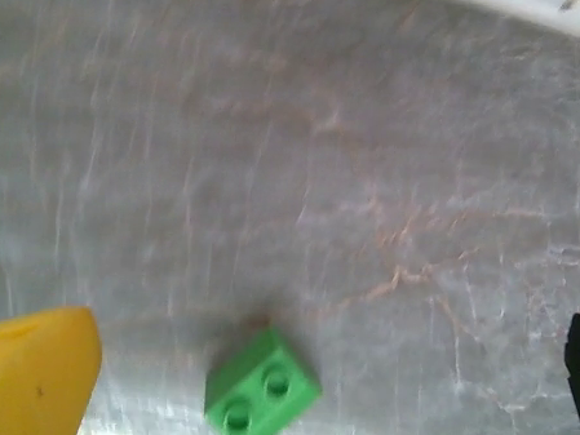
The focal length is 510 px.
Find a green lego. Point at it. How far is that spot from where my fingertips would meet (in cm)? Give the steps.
Where the fingertips would meet: at (324, 340), depth ~ 9.4 cm
Green lego: at (262, 389), depth ~ 16.3 cm
Forward = object depth - fingertip depth = 16.3 - 9.4 = 6.9 cm
Right of the fingertips ~ -1.9 cm
Down from the fingertips ~ 4.2 cm
Total distance = sqrt(forward**2 + right**2 + down**2) = sqrt(6.9**2 + (-1.9)**2 + 4.2**2) = 8.3 cm
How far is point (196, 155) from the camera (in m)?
0.193
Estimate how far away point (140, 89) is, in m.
0.190
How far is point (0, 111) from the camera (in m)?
0.180
